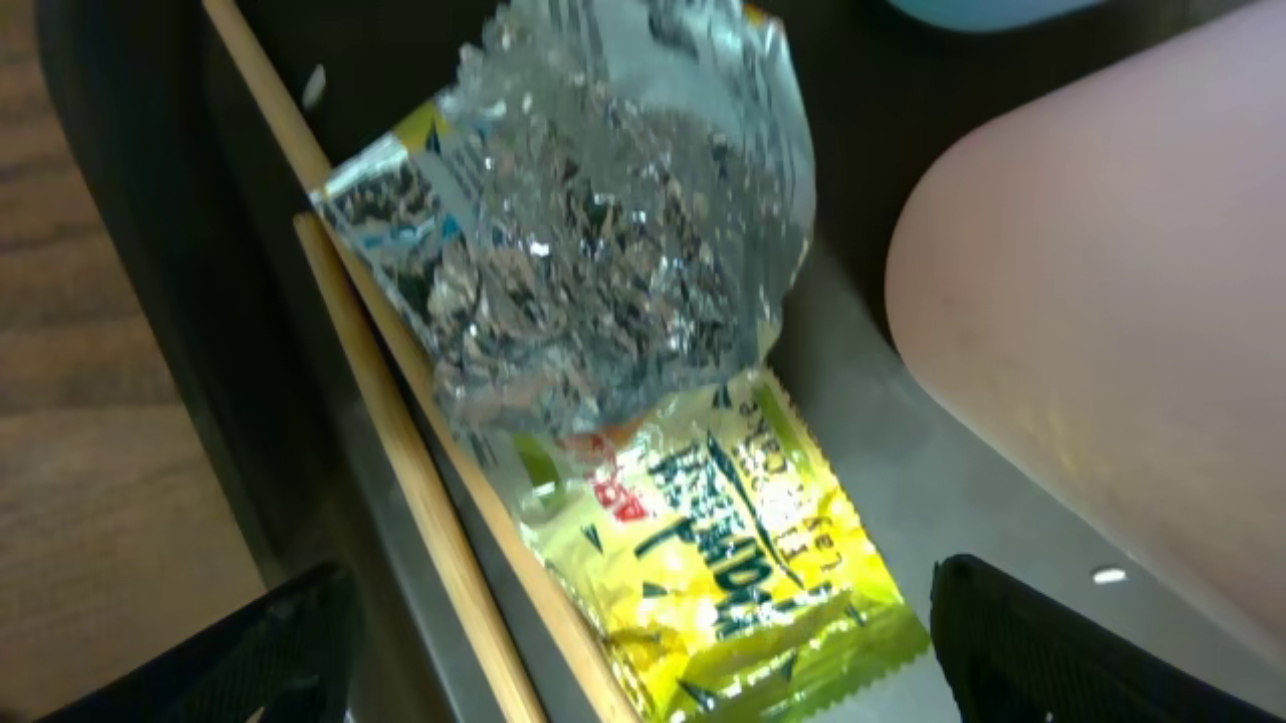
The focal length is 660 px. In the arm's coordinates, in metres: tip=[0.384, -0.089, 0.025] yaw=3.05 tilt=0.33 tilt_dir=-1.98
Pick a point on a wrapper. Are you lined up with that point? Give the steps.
Wrapper: pixel (690, 521)
Going straight down, the gripper lands at: (629, 533)
Error right in the picture ≈ 0.011 m
Error up in the picture ≈ 0.001 m
Picture right, in the arm's axes = (cos(yaw), sin(yaw)) = (cos(3.05), sin(3.05)) = (-0.996, 0.091)
Picture up, in the arm's axes = (-sin(yaw), cos(yaw)) = (-0.091, -0.996)
Move = error right · picture right + error up · picture up = 0.011 · (-0.996, 0.091) + 0.001 · (-0.091, -0.996) = (-0.011, 0.000) m
New position = tip + move = (0.384, -0.089) + (-0.011, 0.000) = (0.373, -0.089) m
Length of the move = √((-0.011)² + 0.000²) = 0.011 m
Lined up (within 0.02 m)? 0.011 < 0.02, so yes
